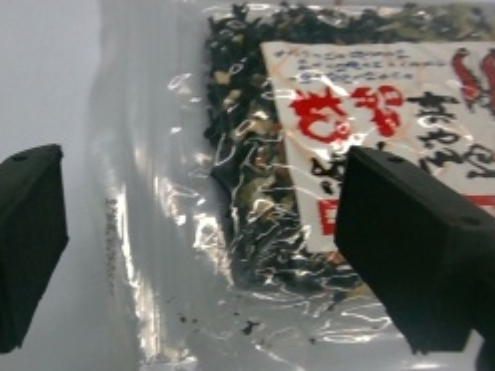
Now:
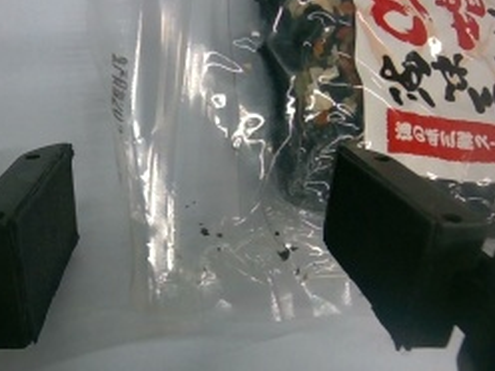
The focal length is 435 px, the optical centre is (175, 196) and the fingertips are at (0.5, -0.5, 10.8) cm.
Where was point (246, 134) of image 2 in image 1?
[202, 241]
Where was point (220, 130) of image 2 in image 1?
[183, 242]
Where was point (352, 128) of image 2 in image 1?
[291, 221]
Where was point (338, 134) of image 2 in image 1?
[279, 228]
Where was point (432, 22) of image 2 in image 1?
[353, 122]
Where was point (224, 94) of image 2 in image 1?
[184, 214]
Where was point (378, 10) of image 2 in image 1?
[303, 124]
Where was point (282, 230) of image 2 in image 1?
[241, 310]
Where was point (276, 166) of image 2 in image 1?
[230, 262]
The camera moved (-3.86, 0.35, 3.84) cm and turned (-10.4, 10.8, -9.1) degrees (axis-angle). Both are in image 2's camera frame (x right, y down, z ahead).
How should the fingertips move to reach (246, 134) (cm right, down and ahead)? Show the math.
Match in image 1: (202, 241)
Lens distortion: small
Without the rotation = (202, 241) rotated by (10.4, -10.8, 9.1) degrees = (119, 159)
Disparity in x = 119 - 246 = -127 px
Pixels from centre = 119 - 175 = -56 px
Depth = (focal length * move right - pixels from centre * move ahead) / disparity = (435 * (-3.86) - (-56) * 3.84) / (-127) = (-1679.1 - (-215.04)) / (-127) = -1464.06 / (-127) = 11.5 cm
Right of the camera = (x - centre x) * depth / focal length = (246 - 175) * 11.5 / 435 = 1.9 cm
Down from the camera = (y - centre y) * depth / focal length = (134 - 196) * 11.5 / 435 = -1.6 cm
Offset = (right, down, depth) - fingertips = (1.9, -1.6, 11.5) - (0.5, -0.5, 10.8) = (1.4, -1.1, 0.7) cm
Between the fingers? maybe
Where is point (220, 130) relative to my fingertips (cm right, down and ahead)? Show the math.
Match in image 1: (183, 242)
Lens distortion: small
Without the rotation = (183, 242) rotated by (10.4, -10.8, 9.1) degrees = (99, 157)
Disparity in x = 99 - 220 = -121 px
Pixels from centre = 99 - 175 = -76 px
Depth = (focal length * move right - pixels from centre * move ahead) / disparity = (435 * (-3.86) - (-76) * 3.84) / (-121) = (-1679.1 - (-291.84)) / (-121) = -1387.26 / (-121) = 11.5 cm
Right of the camera = (x - centre x) * depth / focal length = (220 - 175) * 11.5 / 435 = 1.2 cm
Down from the camera = (y - centre y) * depth / focal length = (130 - 196) * 11.5 / 435 = -1.7 cm
Offset = (right, down, depth) - fingertips = (1.2, -1.7, 11.5) - (0.5, -0.5, 10.8) = (0.7, -1.2, 0.7) cm
Between the fingers? maybe
